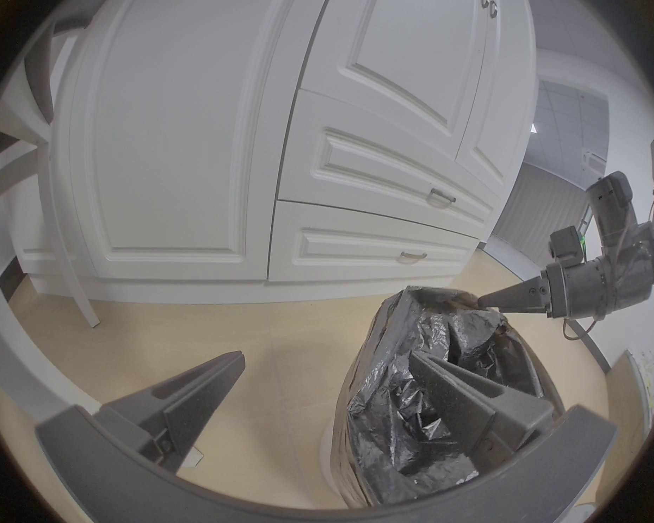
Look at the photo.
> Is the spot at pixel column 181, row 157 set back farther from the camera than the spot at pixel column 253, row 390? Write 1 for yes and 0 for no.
0
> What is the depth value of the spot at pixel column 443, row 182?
about 0.39 m
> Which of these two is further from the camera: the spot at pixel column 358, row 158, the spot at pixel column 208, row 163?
the spot at pixel column 358, row 158
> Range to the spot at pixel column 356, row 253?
about 0.43 m
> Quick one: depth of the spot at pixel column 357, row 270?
about 0.47 m
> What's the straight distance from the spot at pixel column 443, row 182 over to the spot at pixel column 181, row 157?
about 0.54 m
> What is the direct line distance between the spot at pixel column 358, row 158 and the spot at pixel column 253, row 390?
about 0.45 m
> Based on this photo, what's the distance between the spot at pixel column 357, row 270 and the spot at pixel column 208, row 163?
about 0.39 m
